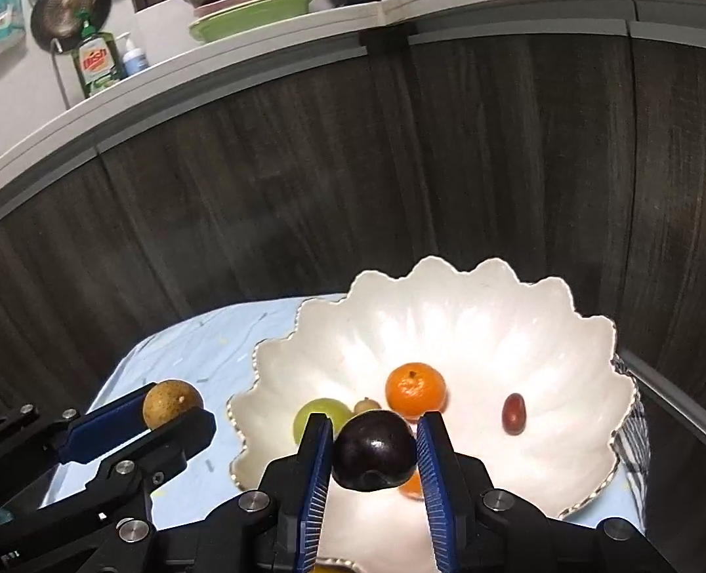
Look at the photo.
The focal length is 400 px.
How far is it from the point at (702, 362) over to the point at (96, 412)? (Unit: cm) 43.3
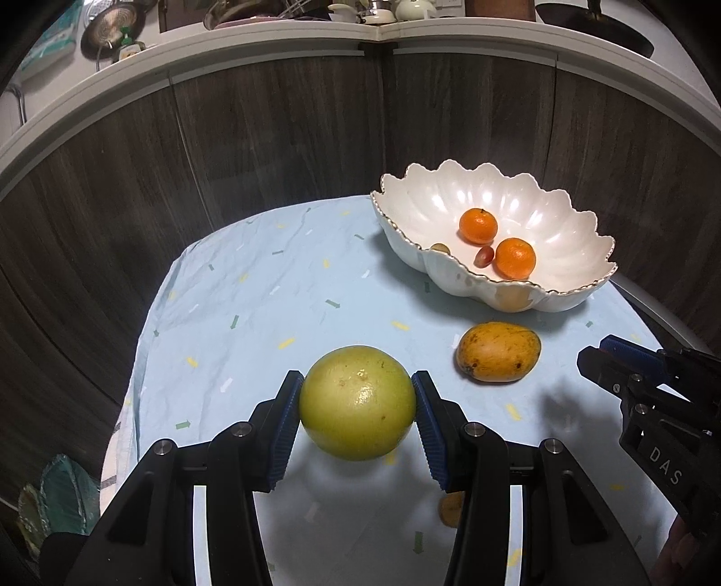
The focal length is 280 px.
How far is it from the point at (374, 500) over to the point at (178, 395)? (Unit: cm) 17.8
